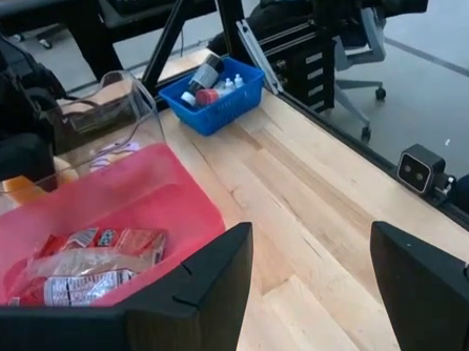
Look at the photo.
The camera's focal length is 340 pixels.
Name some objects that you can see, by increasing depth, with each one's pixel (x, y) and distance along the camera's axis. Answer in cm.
1. red snack bag: [79, 268]; 35.0 cm
2. small black camera: [420, 169]; 40.5 cm
3. blue plastic basket: [208, 120]; 54.2 cm
4. gray office chair: [373, 23]; 150.7 cm

